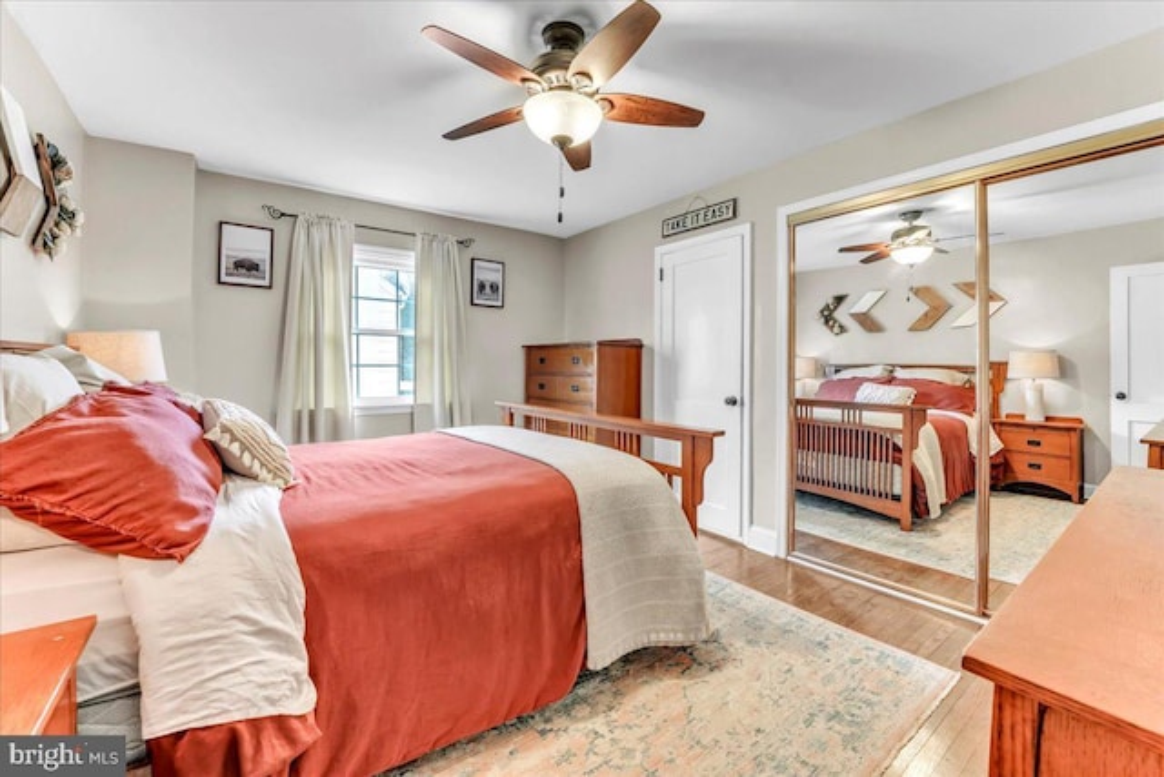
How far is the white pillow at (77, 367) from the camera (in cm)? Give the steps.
Edge pixels: (36, 353), (129, 383)
Actual span: about 35.2 cm
Apparent span = sqrt((129 - 36)^2 + (383 - 353)^2) = 98 px
Focal length: about 510 px
Depth = focal length * actual span / apparent span = 510 * 35.2 / 98 = 183.2 cm
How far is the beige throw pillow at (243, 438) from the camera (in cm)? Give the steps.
Edge pixels: (212, 398), (281, 488)
Actual span: about 35.1 cm
Apparent span = sqrt((281 - 212)^2 + (488 - 398)^2) = 113 px
Depth = focal length * actual span / apparent span = 510 * 35.1 / 113 = 158.4 cm
